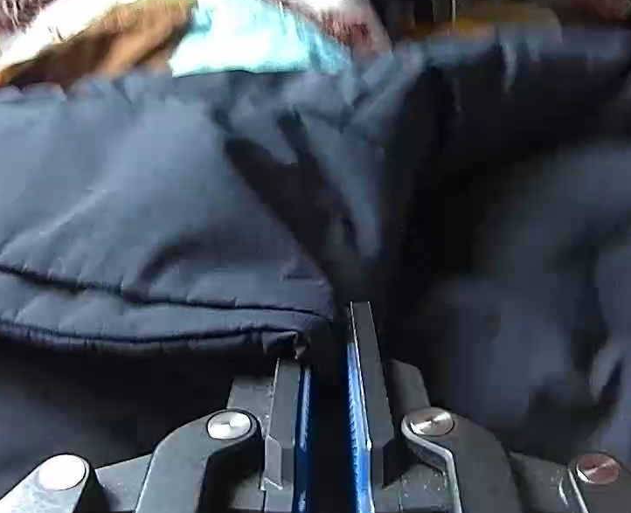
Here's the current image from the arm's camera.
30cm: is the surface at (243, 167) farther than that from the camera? No
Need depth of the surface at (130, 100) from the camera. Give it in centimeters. I'd say 16.3cm.
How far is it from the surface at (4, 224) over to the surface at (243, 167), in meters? They're about 0.068m apart.
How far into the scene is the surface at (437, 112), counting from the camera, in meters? Approximately 0.162m.
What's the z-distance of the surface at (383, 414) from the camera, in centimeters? It's roughly 8.5cm from the lens.
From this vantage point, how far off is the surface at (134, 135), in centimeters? It's 14.8cm away.
